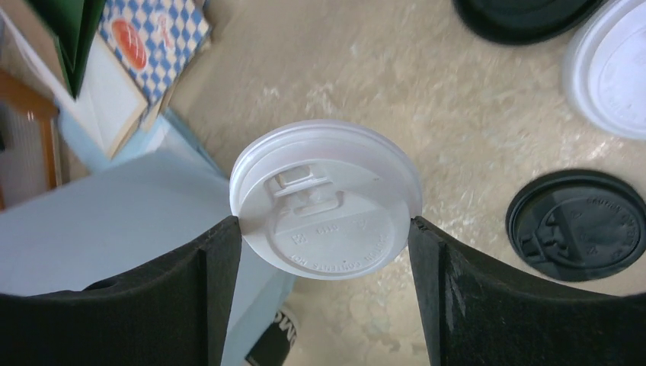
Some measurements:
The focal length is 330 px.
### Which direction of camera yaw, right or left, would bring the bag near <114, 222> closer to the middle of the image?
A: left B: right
A: left

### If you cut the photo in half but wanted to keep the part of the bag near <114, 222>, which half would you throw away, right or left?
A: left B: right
B: right

